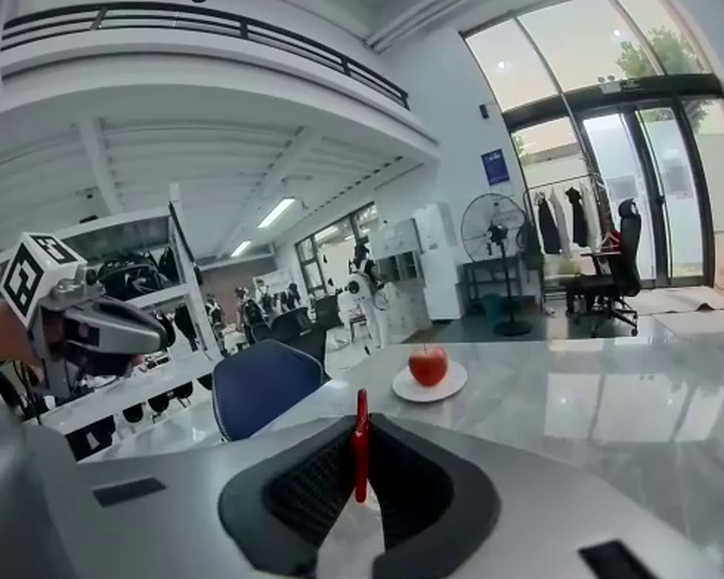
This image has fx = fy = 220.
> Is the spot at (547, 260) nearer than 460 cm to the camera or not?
yes
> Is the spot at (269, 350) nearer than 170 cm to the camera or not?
yes
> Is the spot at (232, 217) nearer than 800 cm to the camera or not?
yes
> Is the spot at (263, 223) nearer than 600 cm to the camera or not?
yes
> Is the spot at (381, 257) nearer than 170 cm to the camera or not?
no
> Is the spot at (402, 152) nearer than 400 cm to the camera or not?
yes
